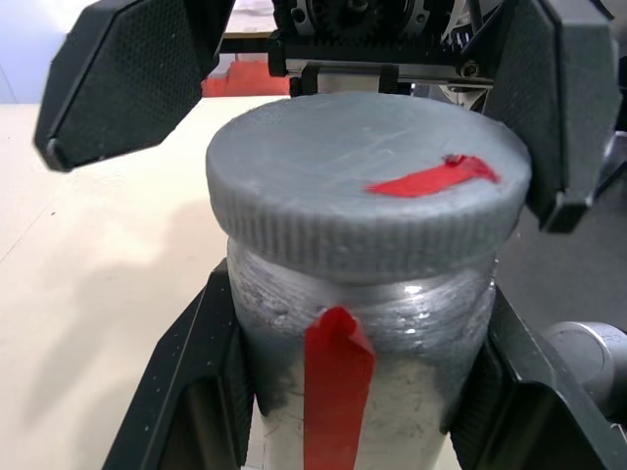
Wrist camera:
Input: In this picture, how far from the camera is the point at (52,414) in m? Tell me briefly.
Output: Estimated at 0.214 m.
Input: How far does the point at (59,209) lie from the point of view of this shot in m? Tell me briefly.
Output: I'd estimate 0.384 m.
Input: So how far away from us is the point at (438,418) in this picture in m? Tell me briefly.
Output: Estimated at 0.065 m.
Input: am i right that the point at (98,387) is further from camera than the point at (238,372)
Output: yep
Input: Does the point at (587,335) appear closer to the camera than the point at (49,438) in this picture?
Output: nope
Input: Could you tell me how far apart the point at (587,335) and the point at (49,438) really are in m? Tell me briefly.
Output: Estimated: 0.376 m.
